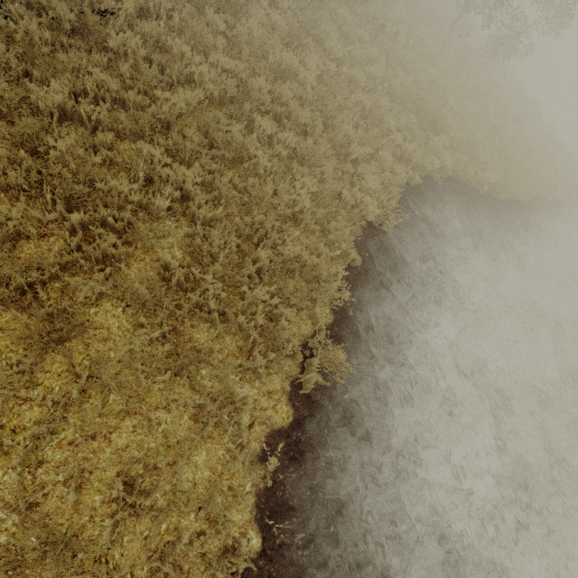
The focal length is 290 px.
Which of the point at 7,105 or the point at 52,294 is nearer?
the point at 52,294

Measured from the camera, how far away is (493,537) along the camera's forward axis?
5.08m

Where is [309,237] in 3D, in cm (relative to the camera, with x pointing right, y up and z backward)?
(40, 102, -568)

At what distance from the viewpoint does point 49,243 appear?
11.7 feet

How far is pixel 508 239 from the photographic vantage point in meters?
10.8

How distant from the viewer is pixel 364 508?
4133mm

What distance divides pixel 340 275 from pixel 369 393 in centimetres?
210

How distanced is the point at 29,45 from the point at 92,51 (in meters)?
0.93

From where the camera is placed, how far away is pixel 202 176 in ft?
16.0

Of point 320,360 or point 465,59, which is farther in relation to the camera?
point 465,59

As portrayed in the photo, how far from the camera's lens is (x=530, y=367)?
26.2ft

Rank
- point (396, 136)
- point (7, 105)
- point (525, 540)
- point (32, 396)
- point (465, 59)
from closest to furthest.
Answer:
point (32, 396)
point (7, 105)
point (525, 540)
point (396, 136)
point (465, 59)

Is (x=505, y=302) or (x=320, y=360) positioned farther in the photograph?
(x=505, y=302)

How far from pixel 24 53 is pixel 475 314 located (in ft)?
34.8

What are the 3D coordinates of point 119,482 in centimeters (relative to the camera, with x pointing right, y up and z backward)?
(-163, -187, -279)

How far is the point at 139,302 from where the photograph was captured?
11.5ft

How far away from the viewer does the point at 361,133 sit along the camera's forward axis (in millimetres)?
8203

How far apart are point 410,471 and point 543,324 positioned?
800 centimetres

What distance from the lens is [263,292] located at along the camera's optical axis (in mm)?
4051

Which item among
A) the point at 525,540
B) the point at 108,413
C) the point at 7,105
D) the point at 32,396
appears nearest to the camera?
the point at 32,396

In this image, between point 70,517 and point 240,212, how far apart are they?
447 centimetres

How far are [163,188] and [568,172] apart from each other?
25722mm

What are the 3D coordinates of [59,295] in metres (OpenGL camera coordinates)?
(-2.64, -0.08, -3.32)
